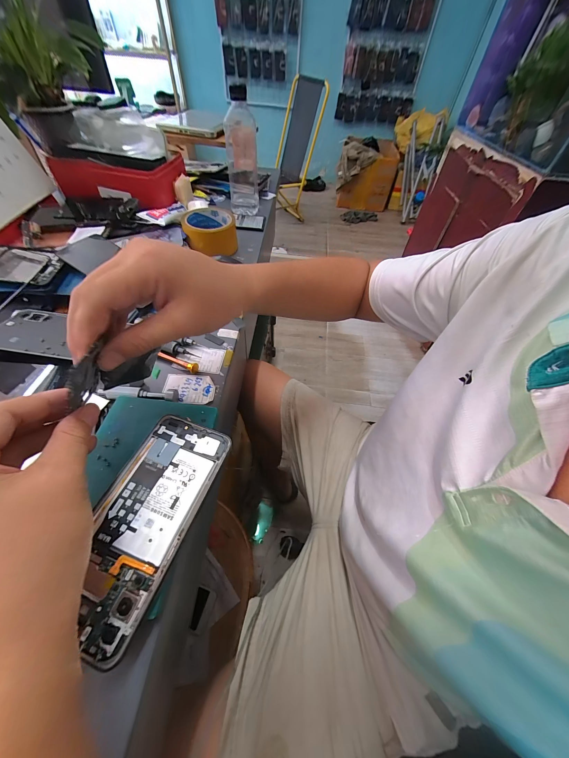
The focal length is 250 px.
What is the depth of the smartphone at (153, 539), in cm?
20.7
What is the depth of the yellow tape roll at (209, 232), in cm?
46.5
